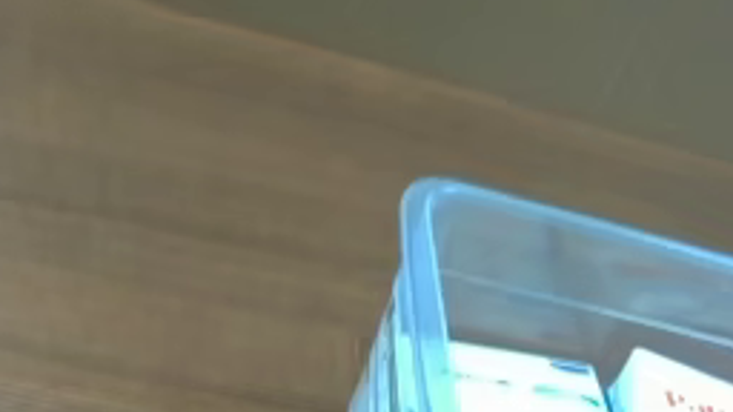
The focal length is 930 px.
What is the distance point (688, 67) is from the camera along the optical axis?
638mm

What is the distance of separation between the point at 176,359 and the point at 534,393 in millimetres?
129

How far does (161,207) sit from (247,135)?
8.9cm

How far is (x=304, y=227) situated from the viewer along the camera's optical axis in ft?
1.448

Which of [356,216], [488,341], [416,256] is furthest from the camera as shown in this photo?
[356,216]

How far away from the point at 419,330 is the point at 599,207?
1.109 feet

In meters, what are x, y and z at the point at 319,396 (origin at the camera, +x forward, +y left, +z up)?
(0.353, 0.018, -0.071)

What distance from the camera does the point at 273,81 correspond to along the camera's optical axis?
1.810ft

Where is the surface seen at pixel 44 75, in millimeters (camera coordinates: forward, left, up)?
(473, 167, 68)

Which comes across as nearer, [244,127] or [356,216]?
[356,216]

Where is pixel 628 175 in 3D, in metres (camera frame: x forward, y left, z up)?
(0.608, -0.168, 0.020)

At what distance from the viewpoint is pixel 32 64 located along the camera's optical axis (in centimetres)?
48.1

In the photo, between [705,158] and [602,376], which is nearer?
[602,376]

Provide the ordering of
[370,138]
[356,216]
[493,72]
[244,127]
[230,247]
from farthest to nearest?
[493,72] > [370,138] > [244,127] > [356,216] > [230,247]

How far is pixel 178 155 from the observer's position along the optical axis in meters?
0.454

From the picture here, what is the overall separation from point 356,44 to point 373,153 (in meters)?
0.121

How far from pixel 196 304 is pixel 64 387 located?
0.070 meters

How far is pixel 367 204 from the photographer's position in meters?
0.474

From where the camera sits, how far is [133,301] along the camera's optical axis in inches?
14.16

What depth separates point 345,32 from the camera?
1.999 ft

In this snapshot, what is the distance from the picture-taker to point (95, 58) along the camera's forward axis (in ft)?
1.658

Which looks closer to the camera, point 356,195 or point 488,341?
point 488,341

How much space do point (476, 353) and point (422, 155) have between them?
22.1 cm
